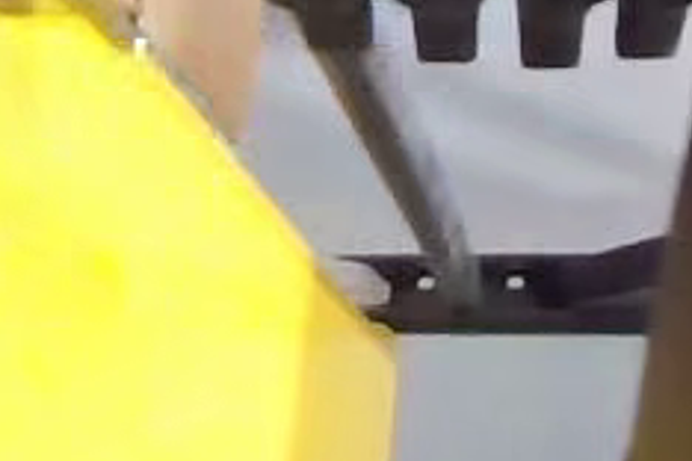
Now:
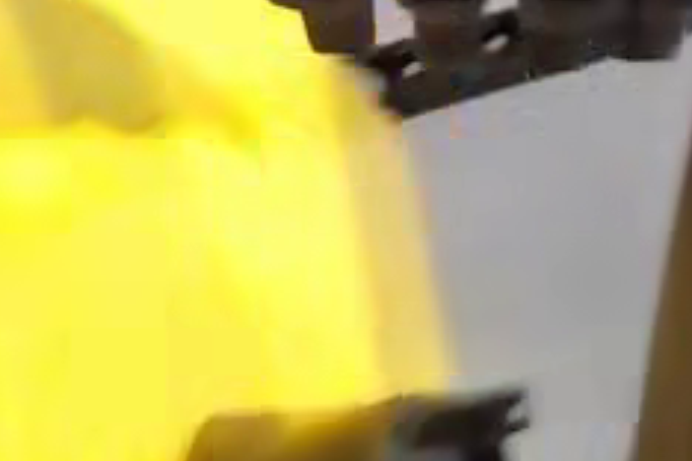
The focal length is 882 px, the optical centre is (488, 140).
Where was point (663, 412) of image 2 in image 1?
on the gripper
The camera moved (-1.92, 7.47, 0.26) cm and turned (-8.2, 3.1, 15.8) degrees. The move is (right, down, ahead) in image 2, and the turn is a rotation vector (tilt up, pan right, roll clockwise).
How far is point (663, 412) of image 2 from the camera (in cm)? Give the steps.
Same point in image 1: it moves with the camera, so can't triangulate
Estimated depth ~ 7.3 cm
